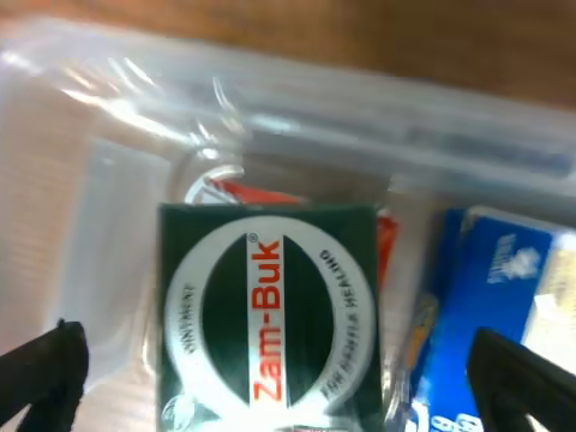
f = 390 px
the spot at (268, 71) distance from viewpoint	7 inches.
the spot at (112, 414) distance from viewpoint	7 inches.
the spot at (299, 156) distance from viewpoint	7 inches.
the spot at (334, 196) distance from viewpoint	7 inches.
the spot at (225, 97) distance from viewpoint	7 inches.
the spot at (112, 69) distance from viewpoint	7 inches.
